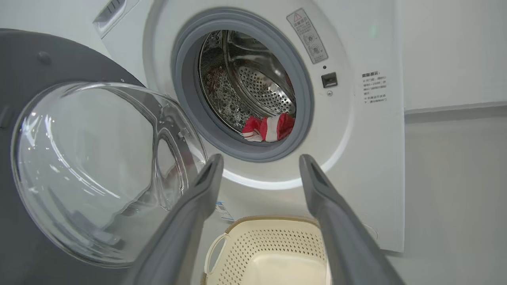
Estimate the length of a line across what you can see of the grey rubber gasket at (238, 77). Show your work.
Actual size: about 30.9 cm
Edges: (197, 14), (288, 153)
Size in the image = sqrt((288 - 197)^2 + (153 - 14)^2) = 166 px
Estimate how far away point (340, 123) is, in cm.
32.9
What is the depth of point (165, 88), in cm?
46.6
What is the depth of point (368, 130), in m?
0.300
